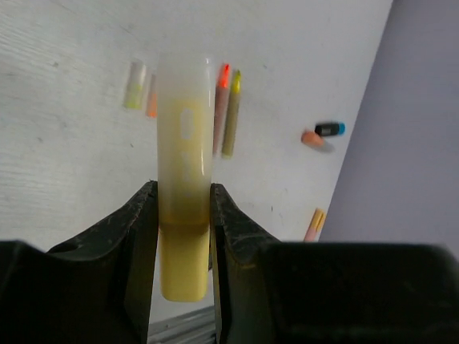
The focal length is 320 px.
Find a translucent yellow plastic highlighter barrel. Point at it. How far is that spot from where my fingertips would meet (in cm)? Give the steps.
Where the fingertips would meet: at (185, 190), depth: about 14.9 cm
Translucent yellow plastic highlighter barrel: at (185, 75), depth: about 12.3 cm
Ahead = object depth - fingertip depth = 12.3 - 14.9 = -2.6 cm
Right of the fingertips: about 0.1 cm
Down from the fingertips: about -4.7 cm
Distance = sqrt(ahead^2 + right^2 + down^2) = sqrt((-2.6)^2 + 0.1^2 + (-4.7)^2) = 5.4 cm
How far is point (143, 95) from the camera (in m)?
0.284
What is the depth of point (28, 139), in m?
0.224
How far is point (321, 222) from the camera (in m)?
0.670
